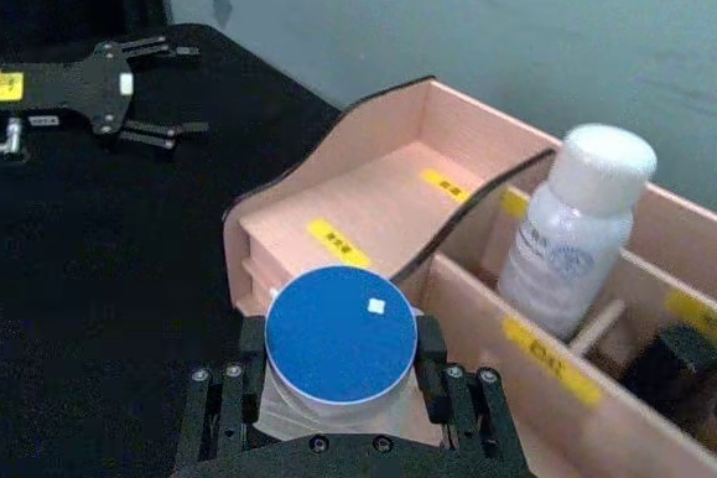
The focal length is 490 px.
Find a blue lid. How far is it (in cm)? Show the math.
Position in the image: (341, 328)
Edges: (266, 334), (416, 334)
Span in pixels = 416 − 266 = 150 px
Actual span ≈ 4.6 cm
Depth = focal length × actual span ÷ span in pixels = 490 × 4.6 ÷ 150 = 15.0 cm
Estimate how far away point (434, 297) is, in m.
0.277
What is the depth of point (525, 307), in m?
0.240
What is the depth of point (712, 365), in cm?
19.8
